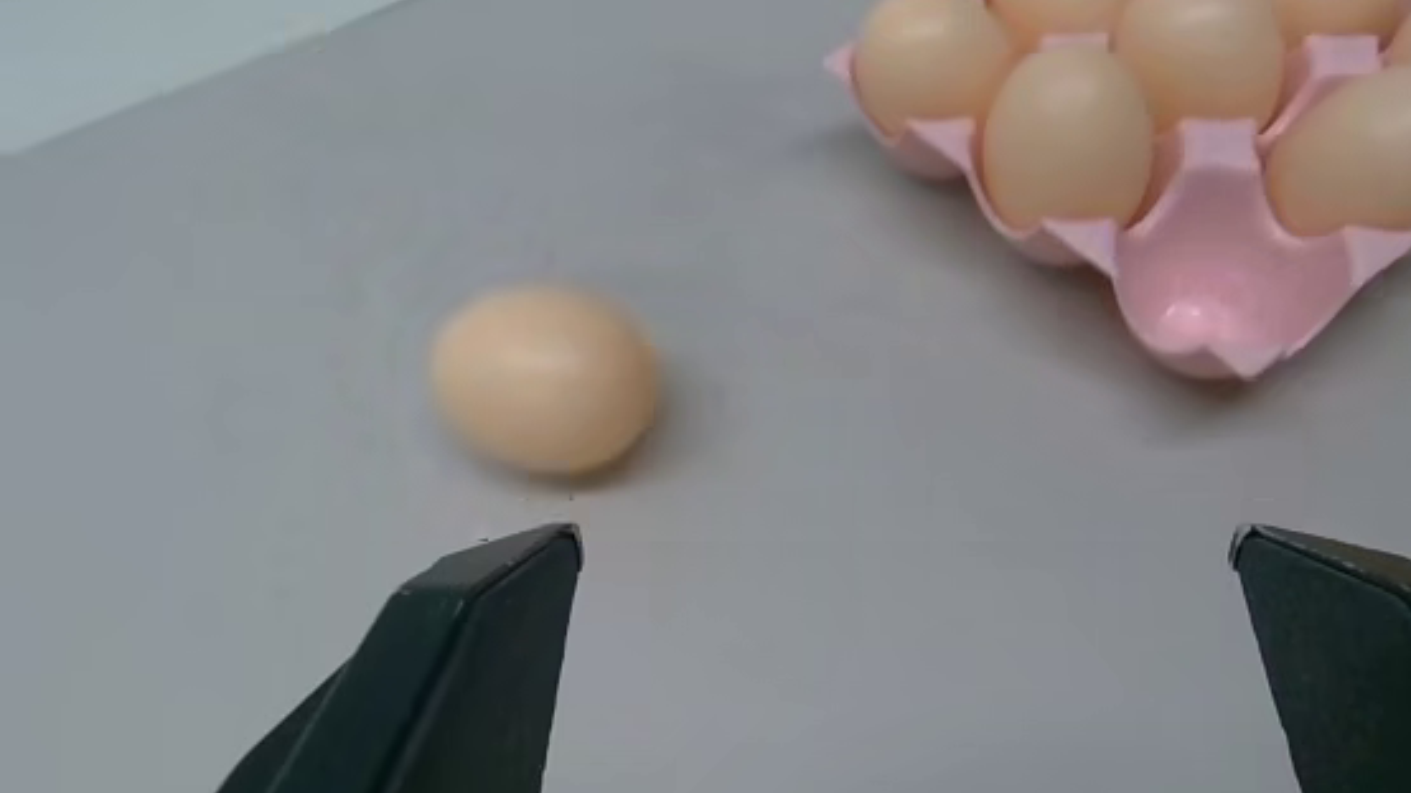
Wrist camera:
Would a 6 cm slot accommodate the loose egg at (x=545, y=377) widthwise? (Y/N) Y.
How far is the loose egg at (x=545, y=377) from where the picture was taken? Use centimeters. 19.3 cm.
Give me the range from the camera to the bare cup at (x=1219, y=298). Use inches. 9.1 in.
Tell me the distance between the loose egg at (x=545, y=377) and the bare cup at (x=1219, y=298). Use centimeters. 15.2 cm.
